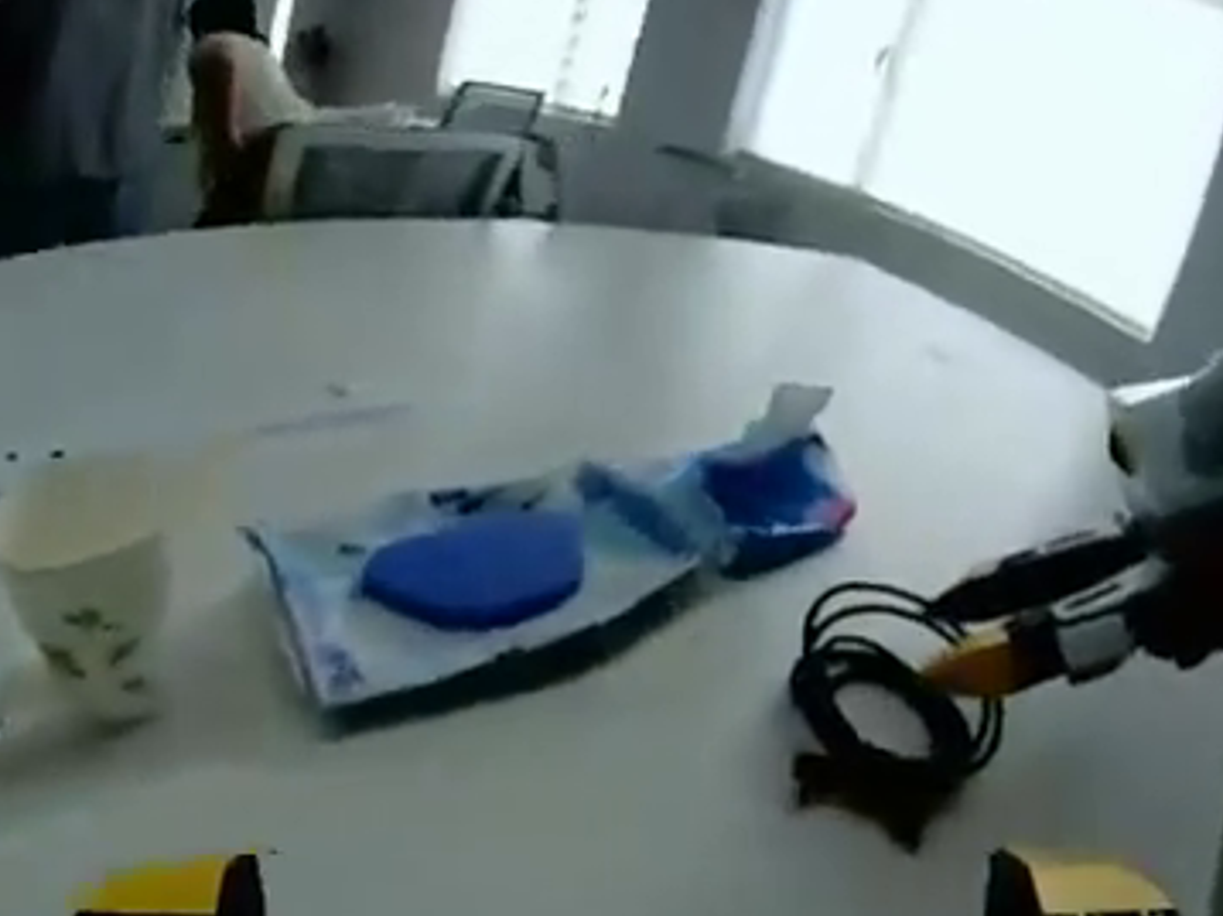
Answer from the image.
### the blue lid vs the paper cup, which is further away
The blue lid.

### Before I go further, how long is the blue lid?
10.2 centimeters.

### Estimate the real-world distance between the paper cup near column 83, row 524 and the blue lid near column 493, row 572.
17.9 centimeters.

